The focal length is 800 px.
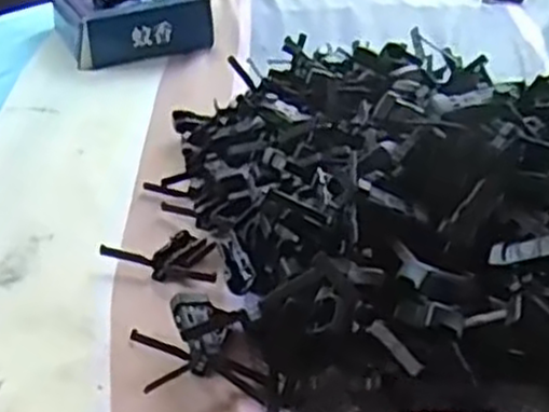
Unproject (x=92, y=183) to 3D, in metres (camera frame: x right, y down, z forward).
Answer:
(-0.144, -0.018, 0.626)

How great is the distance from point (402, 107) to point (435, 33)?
44.8 cm

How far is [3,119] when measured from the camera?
0.720 meters

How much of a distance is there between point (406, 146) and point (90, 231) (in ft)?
0.769

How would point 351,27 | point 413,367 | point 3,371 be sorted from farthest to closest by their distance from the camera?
point 351,27 → point 3,371 → point 413,367

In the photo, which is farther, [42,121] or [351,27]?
[351,27]

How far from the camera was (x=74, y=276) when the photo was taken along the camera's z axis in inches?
20.49

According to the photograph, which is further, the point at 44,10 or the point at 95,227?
the point at 44,10

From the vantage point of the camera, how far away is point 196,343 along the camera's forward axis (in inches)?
17.31

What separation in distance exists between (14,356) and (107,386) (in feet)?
0.205

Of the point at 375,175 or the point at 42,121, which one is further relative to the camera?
the point at 42,121

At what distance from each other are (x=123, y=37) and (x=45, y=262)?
0.355 m

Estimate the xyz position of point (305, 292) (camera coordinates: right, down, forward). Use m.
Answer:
(0.017, 0.048, 0.443)

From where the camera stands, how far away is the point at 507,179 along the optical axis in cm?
47.6

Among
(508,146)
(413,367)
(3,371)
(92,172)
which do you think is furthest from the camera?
(92,172)

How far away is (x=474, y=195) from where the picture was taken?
46.7cm

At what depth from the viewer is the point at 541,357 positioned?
0.471 m

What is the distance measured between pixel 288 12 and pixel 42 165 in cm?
43.3

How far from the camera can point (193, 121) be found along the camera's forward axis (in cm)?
69.1

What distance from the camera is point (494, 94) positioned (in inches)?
20.07

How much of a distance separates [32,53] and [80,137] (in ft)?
0.759

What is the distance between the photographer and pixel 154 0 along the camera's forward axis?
33.21 inches

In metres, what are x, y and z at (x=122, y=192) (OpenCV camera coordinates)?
(-0.119, -0.011, 0.619)
